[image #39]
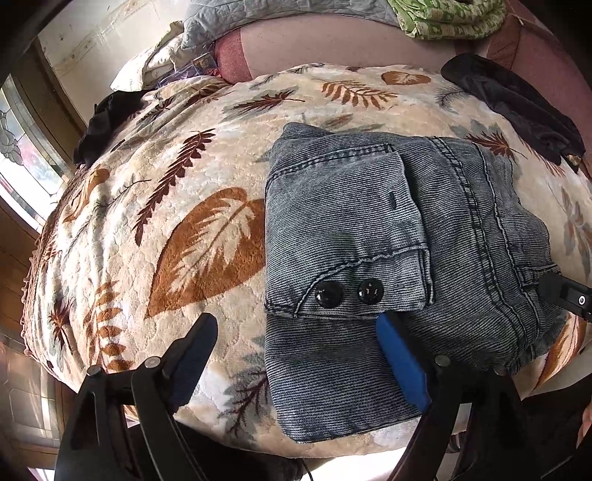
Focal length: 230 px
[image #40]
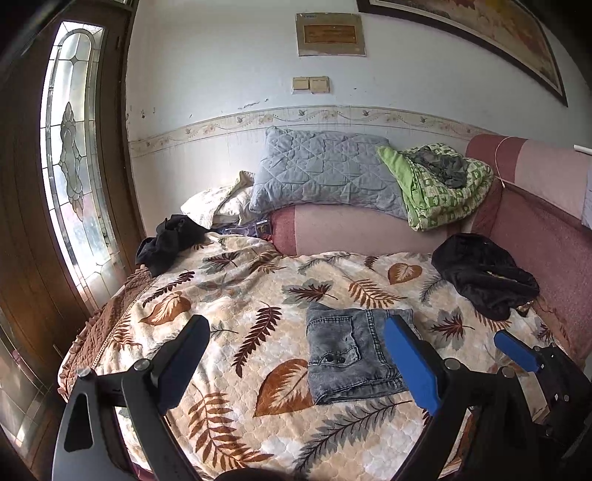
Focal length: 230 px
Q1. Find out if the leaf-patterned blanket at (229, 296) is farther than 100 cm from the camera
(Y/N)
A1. N.

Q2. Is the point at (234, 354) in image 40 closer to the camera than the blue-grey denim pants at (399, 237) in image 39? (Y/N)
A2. N.

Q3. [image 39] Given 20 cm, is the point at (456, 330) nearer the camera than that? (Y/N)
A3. Y.

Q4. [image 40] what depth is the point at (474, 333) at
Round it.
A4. 41 cm.

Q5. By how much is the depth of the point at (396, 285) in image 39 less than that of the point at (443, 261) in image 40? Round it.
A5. 53 cm.

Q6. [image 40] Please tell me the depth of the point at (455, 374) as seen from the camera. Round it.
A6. 6 cm.

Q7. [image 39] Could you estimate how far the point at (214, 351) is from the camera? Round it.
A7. 14 cm.

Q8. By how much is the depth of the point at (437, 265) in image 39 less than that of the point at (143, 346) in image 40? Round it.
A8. 32 cm.

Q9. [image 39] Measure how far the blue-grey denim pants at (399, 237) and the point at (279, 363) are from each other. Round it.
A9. 9 cm.

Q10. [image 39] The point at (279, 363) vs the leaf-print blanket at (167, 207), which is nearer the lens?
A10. The point at (279, 363).

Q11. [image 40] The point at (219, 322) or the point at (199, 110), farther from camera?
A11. The point at (199, 110).

